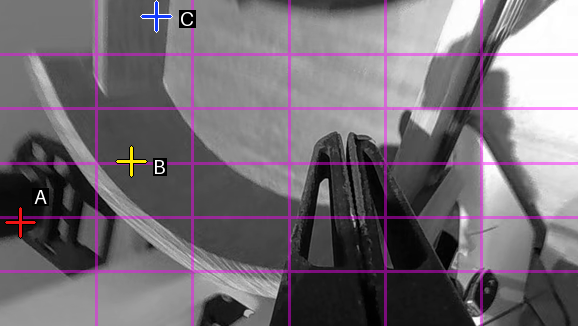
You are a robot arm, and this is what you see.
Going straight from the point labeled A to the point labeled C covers 33.0 centimetres.
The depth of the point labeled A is 48.4 centimetres.
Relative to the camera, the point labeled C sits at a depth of 33.6 centimetres.
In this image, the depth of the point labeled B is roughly 30.8 centimetres.
